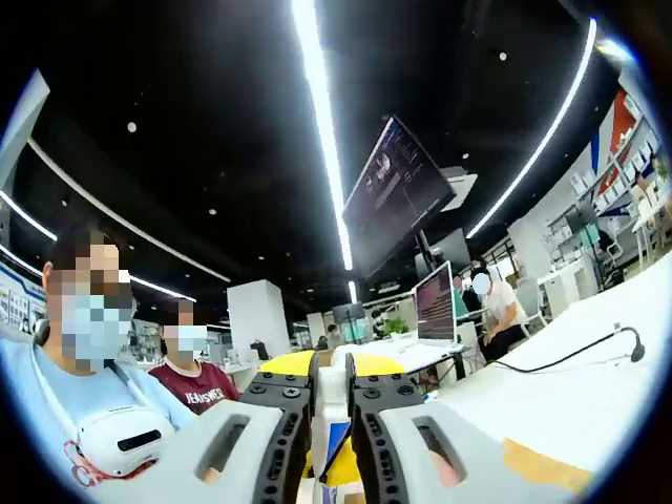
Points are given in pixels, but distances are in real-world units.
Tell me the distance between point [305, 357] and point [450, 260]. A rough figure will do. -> 6 feet
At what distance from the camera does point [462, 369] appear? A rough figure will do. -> 2 feet
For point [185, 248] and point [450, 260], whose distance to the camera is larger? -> point [185, 248]
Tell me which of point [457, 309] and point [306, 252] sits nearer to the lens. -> point [457, 309]
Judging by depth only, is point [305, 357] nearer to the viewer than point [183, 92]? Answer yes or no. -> yes
